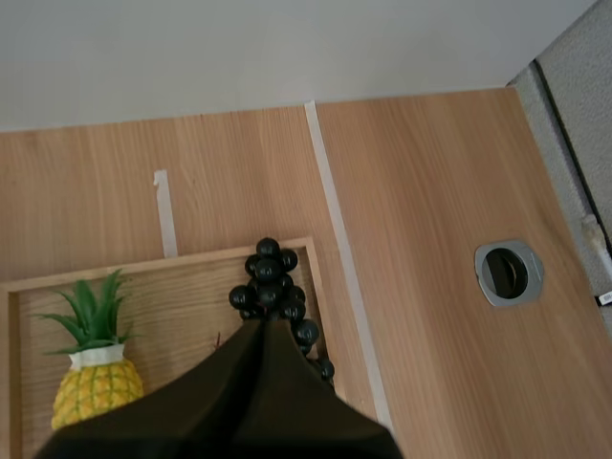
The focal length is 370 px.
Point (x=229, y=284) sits 340 mm from the camera.
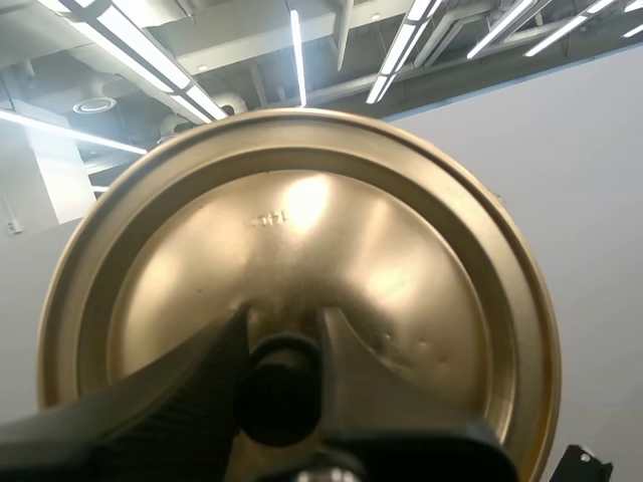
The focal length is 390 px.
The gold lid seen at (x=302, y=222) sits 141 mm from the camera.
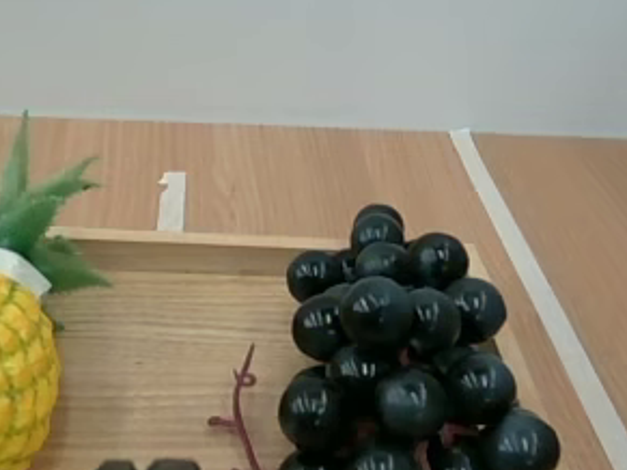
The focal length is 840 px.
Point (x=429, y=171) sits 464 mm from the camera.
